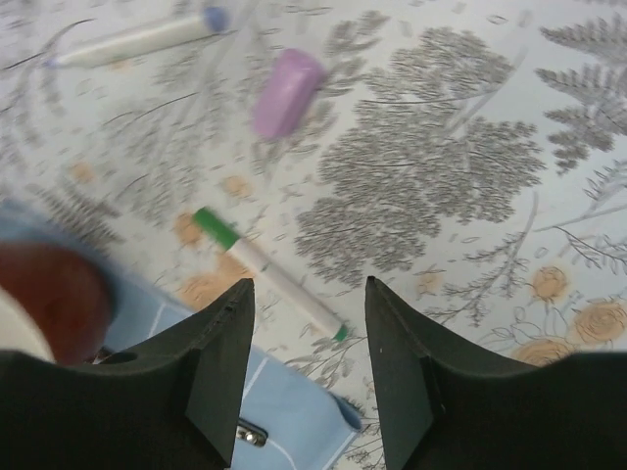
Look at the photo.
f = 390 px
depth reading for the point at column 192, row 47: 21.0 centimeters
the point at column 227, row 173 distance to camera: 23.2 centimeters
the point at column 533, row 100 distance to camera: 18.9 centimeters
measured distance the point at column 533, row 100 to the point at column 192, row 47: 18.1 centimeters
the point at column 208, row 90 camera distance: 21.6 centimeters
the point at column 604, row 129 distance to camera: 18.7 centimeters
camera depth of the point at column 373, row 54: 19.5 centimeters
